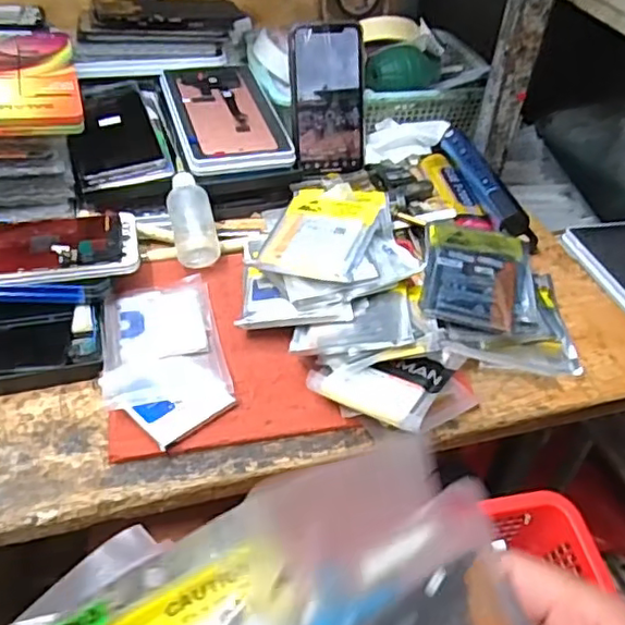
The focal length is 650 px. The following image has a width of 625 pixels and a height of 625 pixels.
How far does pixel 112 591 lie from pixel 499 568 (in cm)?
15.4

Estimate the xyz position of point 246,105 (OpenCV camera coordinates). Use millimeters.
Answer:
(-66, -207, 650)

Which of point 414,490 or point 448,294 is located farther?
point 448,294

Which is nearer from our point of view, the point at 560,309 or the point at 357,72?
the point at 560,309

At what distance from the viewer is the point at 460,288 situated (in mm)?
502

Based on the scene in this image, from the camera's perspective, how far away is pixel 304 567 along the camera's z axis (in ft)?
0.82

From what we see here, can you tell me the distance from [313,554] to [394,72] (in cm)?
56.3

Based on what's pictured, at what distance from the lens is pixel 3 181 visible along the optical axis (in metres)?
0.54

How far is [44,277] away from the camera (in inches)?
19.33

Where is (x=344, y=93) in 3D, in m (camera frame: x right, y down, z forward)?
(0.032, -0.218, 0.645)

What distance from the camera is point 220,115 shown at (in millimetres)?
630

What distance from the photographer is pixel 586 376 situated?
49.0 centimetres

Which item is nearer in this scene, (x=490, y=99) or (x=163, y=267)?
(x=163, y=267)

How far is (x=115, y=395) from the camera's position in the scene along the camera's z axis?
0.43 meters

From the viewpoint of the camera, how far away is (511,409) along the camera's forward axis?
46.4 centimetres

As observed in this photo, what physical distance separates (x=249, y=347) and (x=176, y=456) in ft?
0.34

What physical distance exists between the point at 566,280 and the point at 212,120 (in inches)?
14.13

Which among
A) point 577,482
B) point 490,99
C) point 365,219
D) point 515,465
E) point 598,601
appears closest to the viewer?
point 598,601

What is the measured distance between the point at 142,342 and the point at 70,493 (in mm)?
120

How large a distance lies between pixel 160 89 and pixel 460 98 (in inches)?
12.29

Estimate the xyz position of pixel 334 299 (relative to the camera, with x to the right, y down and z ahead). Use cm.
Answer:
(1.7, -0.9, 48.5)

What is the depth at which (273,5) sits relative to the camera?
0.75m

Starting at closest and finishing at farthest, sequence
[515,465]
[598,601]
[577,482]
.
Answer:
[598,601], [515,465], [577,482]
